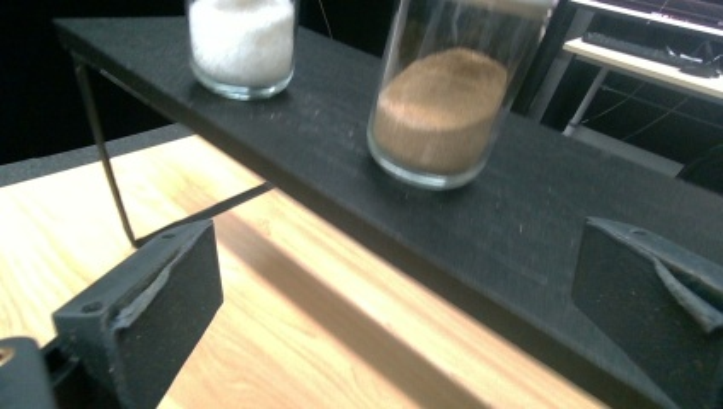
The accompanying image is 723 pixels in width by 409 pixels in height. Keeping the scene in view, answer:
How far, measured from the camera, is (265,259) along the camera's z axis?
35.7 centimetres

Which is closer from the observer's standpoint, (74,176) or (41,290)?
(41,290)

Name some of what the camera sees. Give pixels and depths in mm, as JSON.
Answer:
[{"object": "white jar", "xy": [239, 41], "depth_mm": 203}, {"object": "brown jar", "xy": [452, 94], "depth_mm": 163}]

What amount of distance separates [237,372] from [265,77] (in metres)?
0.207

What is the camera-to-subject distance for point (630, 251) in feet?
0.242

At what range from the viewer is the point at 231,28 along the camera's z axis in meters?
0.198

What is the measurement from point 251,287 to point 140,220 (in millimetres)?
141

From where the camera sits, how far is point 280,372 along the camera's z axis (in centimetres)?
27.5

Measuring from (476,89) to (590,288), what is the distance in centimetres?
10.5

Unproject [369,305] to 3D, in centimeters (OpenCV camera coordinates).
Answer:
(0.8, 9.3, 33.9)

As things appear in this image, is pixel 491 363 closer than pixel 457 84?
No

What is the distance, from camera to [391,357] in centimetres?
30.2

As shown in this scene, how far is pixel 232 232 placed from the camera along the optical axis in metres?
0.377

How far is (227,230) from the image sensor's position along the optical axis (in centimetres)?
37.9

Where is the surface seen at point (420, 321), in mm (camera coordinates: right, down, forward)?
(54, 106, 335)

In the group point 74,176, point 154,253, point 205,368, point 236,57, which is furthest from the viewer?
point 74,176

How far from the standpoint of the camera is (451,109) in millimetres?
165

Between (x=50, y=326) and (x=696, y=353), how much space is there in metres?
0.367
